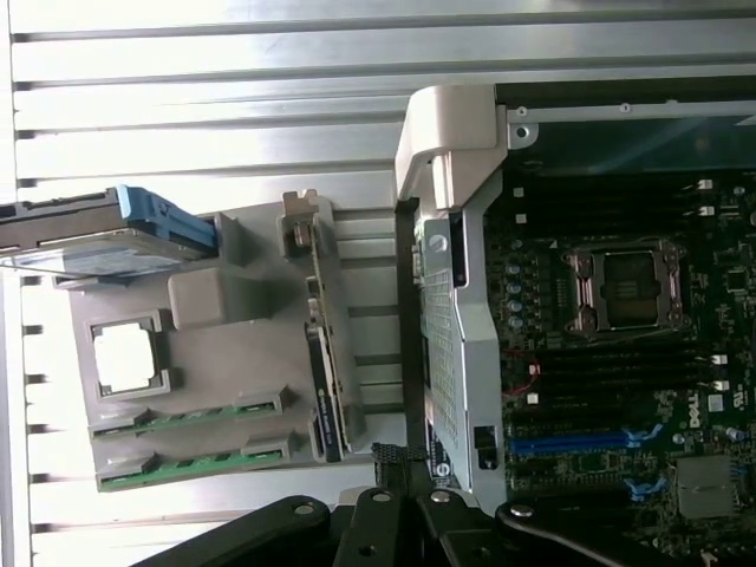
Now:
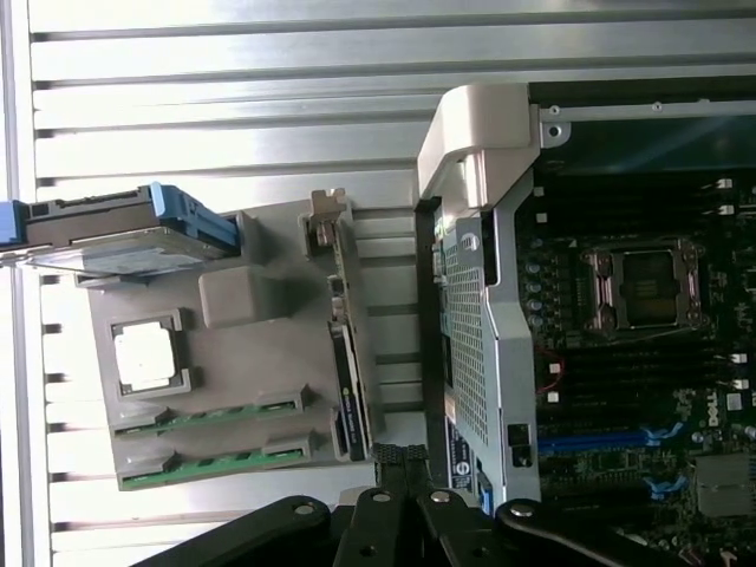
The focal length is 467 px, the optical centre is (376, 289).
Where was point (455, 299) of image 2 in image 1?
[431, 300]
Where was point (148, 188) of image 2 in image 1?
[115, 190]
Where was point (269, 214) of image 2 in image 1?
[249, 215]
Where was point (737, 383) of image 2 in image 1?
[718, 384]
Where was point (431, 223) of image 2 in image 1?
[411, 224]
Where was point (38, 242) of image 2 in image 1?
[5, 244]
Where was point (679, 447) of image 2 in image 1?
[660, 448]
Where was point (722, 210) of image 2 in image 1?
[702, 211]
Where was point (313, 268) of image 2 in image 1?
[292, 269]
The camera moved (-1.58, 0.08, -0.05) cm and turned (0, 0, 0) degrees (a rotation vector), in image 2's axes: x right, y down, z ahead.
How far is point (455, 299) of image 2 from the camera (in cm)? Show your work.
Same point in image 1: (431, 300)
Lens distortion: small
Without the rotation = (431, 300) rotated by (0, 0, 0) degrees = (431, 300)
Shift in x = 431 - 455 = -24 px
Pixels from centre = 431 - 376 = 55 px
Depth = (focal length * move right - pixels from centre * move ahead) / shift = (467 * (-1.58) - 55 * (-0.05)) / (-24) = (-737.86 - (-2.75)) / (-24) = -735.11 / (-24) = 30.6 cm
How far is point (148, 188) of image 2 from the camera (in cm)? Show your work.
Same point in image 1: (115, 190)
Lens distortion: small
Without the rotation = (115, 190) rotated by (0, 0, 0) degrees = (115, 190)
Shift in x = 115 - 148 = -33 px
Pixels from centre = 115 - 376 = -261 px
Depth = (focal length * move right - pixels from centre * move ahead) / shift = (467 * (-1.58) - (-261) * (-0.05)) / (-33) = (-737.86 - 13.05) / (-33) = -750.91 / (-33) = 22.8 cm
